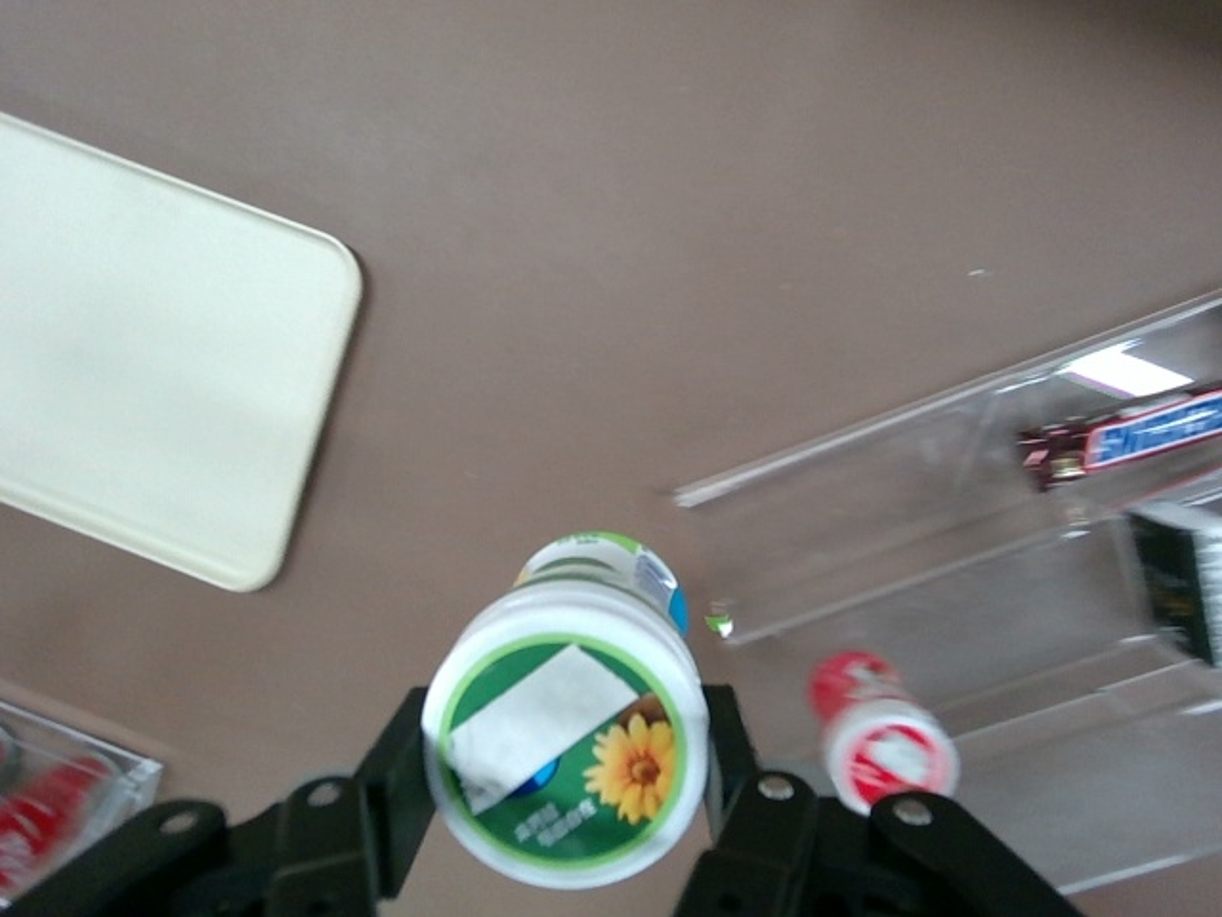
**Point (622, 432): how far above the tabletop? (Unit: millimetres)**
about 0 mm

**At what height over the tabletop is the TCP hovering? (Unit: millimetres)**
about 362 mm

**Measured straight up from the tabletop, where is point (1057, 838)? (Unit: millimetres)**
about 21 mm

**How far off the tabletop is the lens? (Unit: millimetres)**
about 508 mm

